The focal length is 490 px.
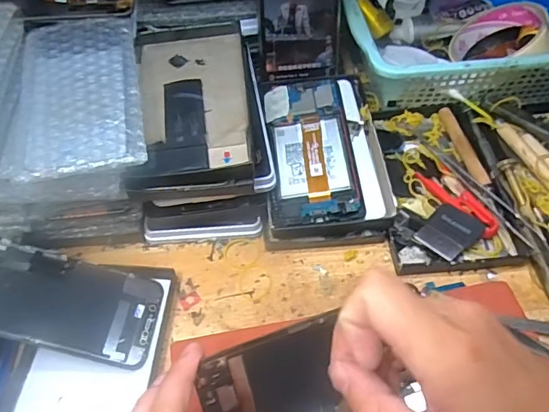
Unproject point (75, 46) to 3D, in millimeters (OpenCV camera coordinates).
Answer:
(-161, -130, 390)

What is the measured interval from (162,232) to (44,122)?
12.5 centimetres

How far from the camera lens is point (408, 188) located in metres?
0.431

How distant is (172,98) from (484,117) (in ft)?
0.920

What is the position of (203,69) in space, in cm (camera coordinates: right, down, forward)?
(-6.2, -11.9, 42.6)

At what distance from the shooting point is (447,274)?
1.296 feet

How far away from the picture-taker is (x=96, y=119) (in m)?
0.347

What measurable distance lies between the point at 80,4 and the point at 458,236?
0.369 meters

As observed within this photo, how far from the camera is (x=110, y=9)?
1.365 feet

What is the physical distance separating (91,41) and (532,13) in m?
0.405

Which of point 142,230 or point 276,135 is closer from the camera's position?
point 142,230

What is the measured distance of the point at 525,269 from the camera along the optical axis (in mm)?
394

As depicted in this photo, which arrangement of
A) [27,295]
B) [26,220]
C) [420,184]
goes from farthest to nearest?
1. [420,184]
2. [26,220]
3. [27,295]

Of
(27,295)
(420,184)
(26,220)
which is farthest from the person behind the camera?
(420,184)

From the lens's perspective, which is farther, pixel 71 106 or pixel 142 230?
pixel 142 230

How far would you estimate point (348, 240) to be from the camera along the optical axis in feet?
1.339

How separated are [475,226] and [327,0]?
0.770 feet

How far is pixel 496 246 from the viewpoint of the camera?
0.403 m

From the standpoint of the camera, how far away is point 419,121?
0.478 meters

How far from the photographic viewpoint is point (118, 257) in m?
0.397

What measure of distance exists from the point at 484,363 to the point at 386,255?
0.657 ft

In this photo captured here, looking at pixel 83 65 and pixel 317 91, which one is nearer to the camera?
pixel 83 65

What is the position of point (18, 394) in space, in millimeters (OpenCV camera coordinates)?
(-176, 130, 328)
